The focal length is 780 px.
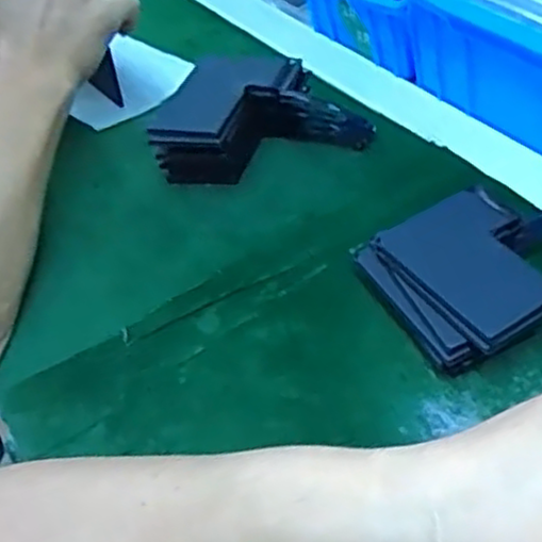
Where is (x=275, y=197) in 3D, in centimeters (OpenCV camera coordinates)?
(0.4, -4.6, 49.2)

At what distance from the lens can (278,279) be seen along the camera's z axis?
1.408 feet

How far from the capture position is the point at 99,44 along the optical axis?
1.733 feet

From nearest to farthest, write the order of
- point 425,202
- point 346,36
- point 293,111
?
point 425,202 < point 293,111 < point 346,36

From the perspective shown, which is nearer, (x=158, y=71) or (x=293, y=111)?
(x=293, y=111)

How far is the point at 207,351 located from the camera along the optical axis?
1.328 feet

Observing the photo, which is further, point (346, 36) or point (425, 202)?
point (346, 36)

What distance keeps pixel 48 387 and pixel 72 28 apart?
238mm

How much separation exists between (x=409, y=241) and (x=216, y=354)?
0.381ft

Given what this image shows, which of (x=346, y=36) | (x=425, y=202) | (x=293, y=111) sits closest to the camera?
(x=425, y=202)

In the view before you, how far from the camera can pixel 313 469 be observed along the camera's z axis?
0.788 feet

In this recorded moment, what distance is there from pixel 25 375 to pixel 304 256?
0.520 ft

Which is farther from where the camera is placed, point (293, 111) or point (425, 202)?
point (293, 111)

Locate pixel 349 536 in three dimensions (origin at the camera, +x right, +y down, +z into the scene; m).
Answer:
(0.023, 0.075, 0.220)

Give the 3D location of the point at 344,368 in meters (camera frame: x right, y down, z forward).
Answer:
(0.038, 0.049, 0.386)

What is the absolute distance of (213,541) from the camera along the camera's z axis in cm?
23.8

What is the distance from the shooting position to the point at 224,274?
1.439 ft

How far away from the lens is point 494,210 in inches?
15.92

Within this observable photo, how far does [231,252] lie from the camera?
45.4 centimetres

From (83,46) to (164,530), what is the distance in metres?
0.365

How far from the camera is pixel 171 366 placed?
402mm

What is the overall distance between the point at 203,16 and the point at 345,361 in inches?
16.74

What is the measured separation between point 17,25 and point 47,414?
27.2cm
